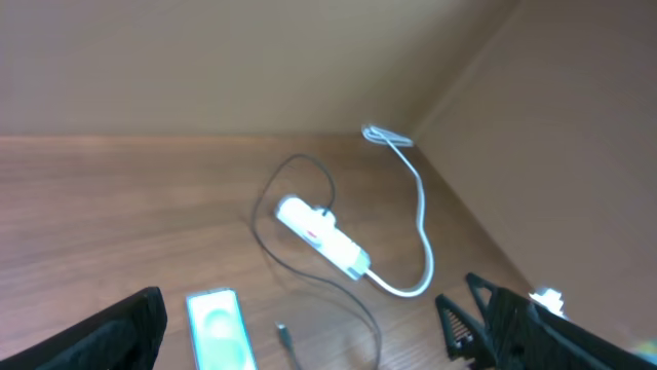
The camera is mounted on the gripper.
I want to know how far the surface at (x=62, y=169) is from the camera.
It's about 52.6 centimeters away.
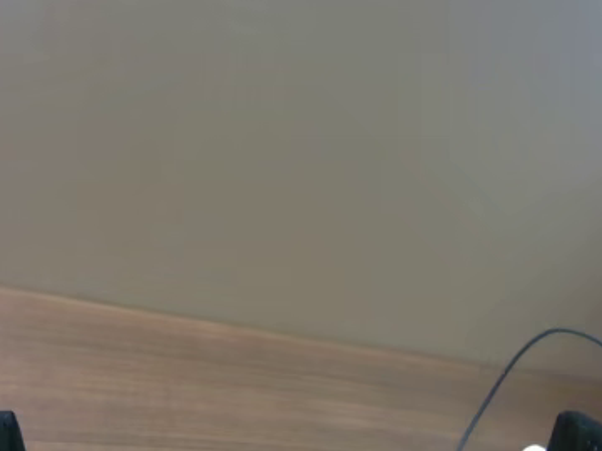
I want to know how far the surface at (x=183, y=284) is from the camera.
It's about 65.0 centimeters away.
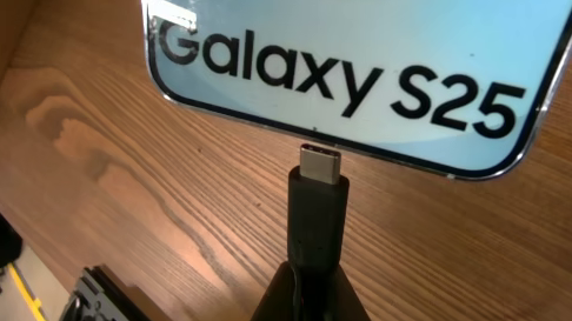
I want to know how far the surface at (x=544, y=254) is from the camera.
It's about 27.9 centimeters away.
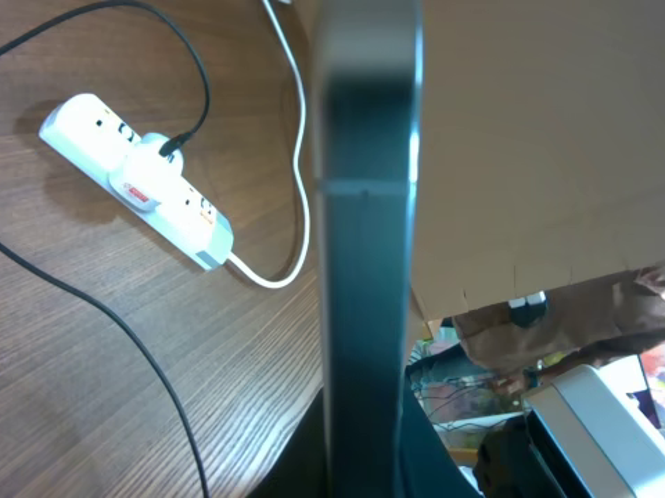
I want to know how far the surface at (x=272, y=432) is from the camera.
It's about 52.6 centimeters away.
